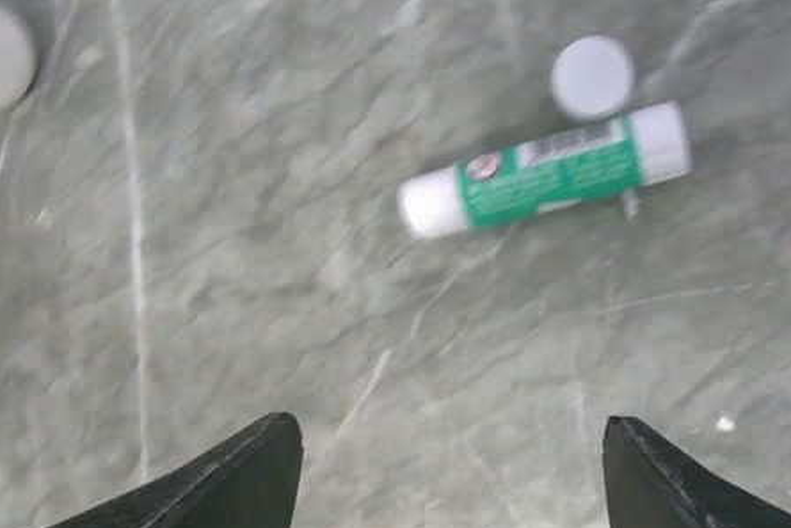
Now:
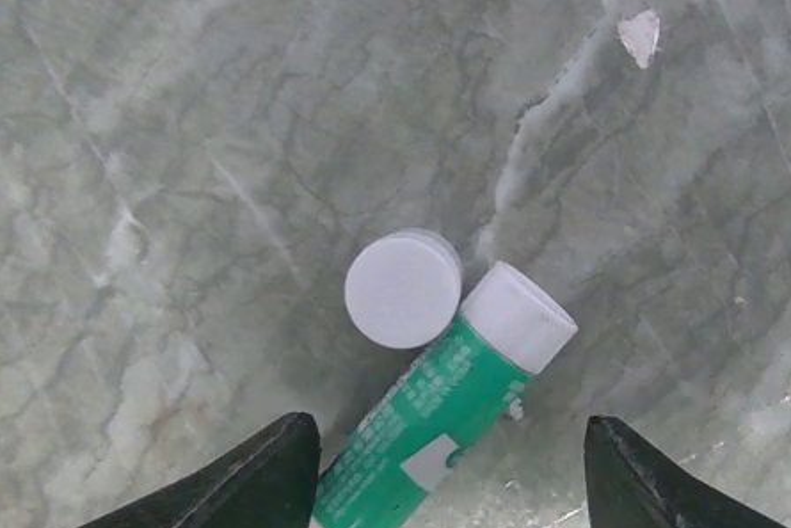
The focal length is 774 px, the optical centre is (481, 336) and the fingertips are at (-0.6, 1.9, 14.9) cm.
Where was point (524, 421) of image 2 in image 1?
[635, 219]
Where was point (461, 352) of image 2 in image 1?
[615, 156]
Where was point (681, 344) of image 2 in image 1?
[766, 198]
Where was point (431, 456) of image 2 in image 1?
[561, 203]
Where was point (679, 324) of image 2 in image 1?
[769, 183]
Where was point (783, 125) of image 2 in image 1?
out of view
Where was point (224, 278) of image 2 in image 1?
[468, 54]
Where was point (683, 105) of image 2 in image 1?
out of view
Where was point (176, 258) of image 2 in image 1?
[441, 31]
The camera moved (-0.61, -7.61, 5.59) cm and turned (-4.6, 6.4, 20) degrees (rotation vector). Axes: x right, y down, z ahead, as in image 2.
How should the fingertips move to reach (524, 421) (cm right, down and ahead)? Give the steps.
In image 1: (635, 219)
Lens distortion: small
Without the rotation = (635, 219) rotated by (4.6, -6.4, -20) degrees = (490, 126)
Disparity in y = 126 - 421 = -295 px
Pixels from centre = 126 - 336 = -210 px
Depth = (focal length × move down - pixels from centre × move ahead) / disparity = (774 × (-7.61) - (-210) × 5.59) / (-295) = (-5890.14 - (-1173.9)) / (-295) = -4716.24 / (-295) = 16.0 cm
Right of the camera = (x - centre x) × depth / focal length = (524 - 481) × 16.0 / 774 = 0.9 cm
Down from the camera = (y - centre y) × depth / focal length = (421 - 336) × 16.0 / 774 = 1.8 cm
Offset = (right, down, depth) - fingertips = (0.9, 1.8, 16.0) - (-0.6, 1.9, 14.9) = (1.5, -0.1, 1.1) cm
Would the fingertips close on that exact spot? maybe
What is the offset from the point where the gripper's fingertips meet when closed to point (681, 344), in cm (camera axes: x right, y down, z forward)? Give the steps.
In image 1: (766, 198)
Lens distortion: small
Without the rotation = (766, 198) rotated by (4.6, -6.4, -20) degrees = (604, 65)
Disparity in y = 65 - 344 = -279 px
Pixels from centre = 65 - 336 = -271 px
Depth = (focal length × move down - pixels from centre × move ahead) / disparity = (774 × (-7.61) - (-271) × 5.59) / (-279) = (-5890.14 - (-1514.89)) / (-279) = -4375.25 / (-279) = 15.7 cm
Right of the camera = (x - centre x) × depth / focal length = (681 - 481) × 15.7 / 774 = 4.1 cm
Down from the camera = (y - centre y) × depth / focal length = (344 - 336) × 15.7 / 774 = 0.2 cm
Offset = (right, down, depth) - fingertips = (4.1, 0.2, 15.7) - (-0.6, 1.9, 14.9) = (4.7, -1.7, 0.8) cm
Would the fingertips close on that exact spot? no
